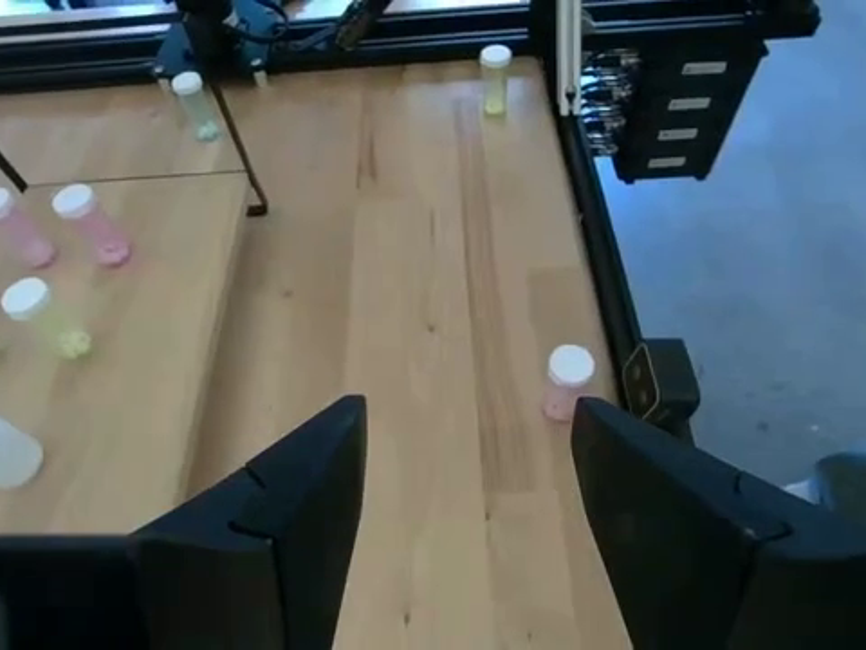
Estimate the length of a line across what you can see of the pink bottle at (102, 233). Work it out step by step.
True span ≈ 6.5 cm
Edge pixels: (63, 189), (126, 260)
Span in pixels = √((126 - 63)² + (260 - 189)²) = 95 px
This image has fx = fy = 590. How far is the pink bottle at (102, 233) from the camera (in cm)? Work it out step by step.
Depth = focal length × true span / span in pixels = 590 × 6.5 / 95 = 40.4 cm
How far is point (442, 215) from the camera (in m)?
0.513
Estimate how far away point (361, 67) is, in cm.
64.7
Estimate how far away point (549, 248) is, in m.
0.486
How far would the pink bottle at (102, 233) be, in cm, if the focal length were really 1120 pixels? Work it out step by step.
Depth = focal length × true span / span in pixels = 1120 × 6.5 / 95 = 76.6 cm
